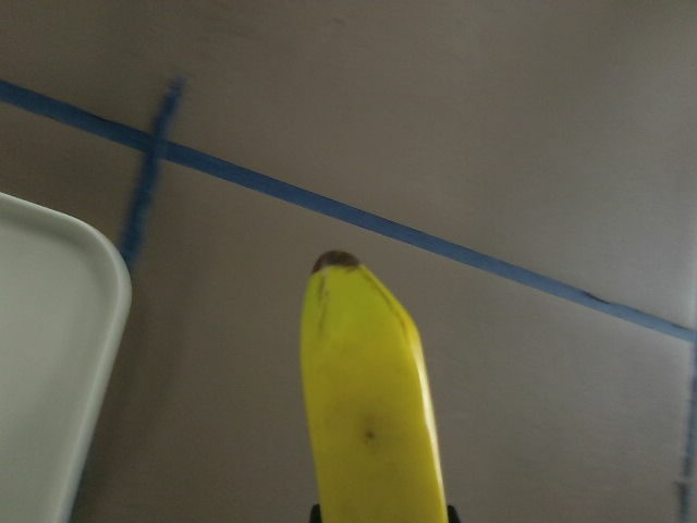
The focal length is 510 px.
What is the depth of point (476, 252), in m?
0.34
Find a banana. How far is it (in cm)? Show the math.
Location: (371, 424)
Endpoints: (305, 398), (427, 381)
Apparent size = sqrt((427 - 305)^2 + (398 - 381)^2) = 123 px
Physical size: about 3.0 cm
Depth = focal length * physical size / apparent size = 510 * 3.0 / 123 = 12.4 cm
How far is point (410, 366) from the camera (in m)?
0.12
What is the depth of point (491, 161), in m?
0.35
